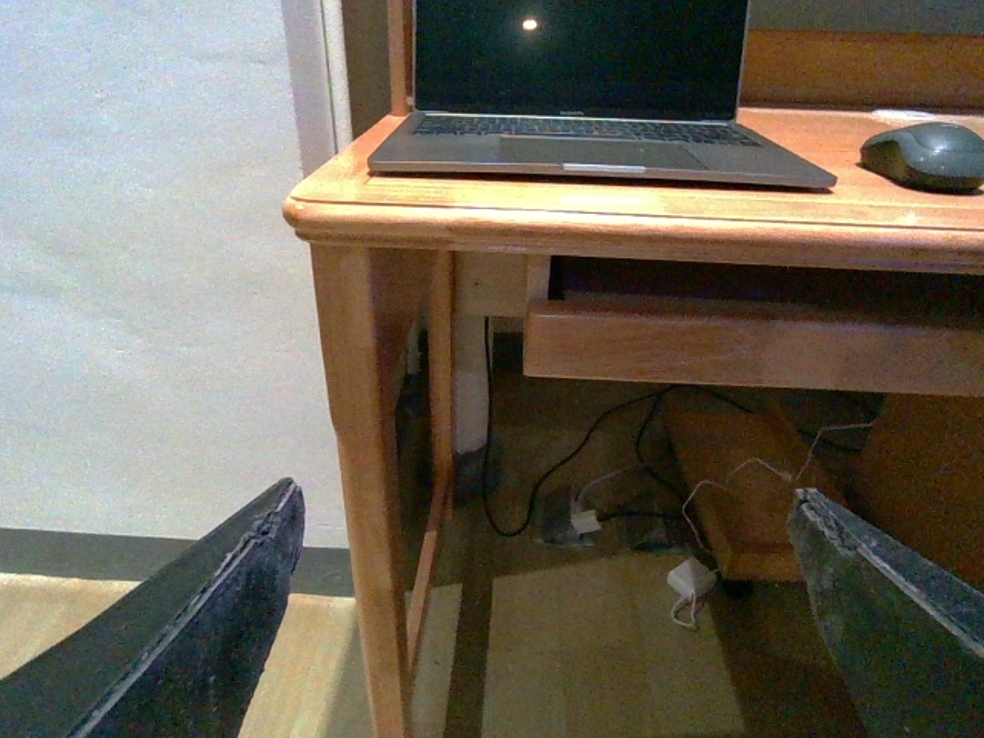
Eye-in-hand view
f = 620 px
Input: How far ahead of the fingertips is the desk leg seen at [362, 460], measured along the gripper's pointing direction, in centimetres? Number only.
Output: 28.7
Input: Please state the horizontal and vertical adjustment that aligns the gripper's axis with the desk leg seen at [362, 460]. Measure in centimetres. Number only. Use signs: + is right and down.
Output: -10.4, 21.1
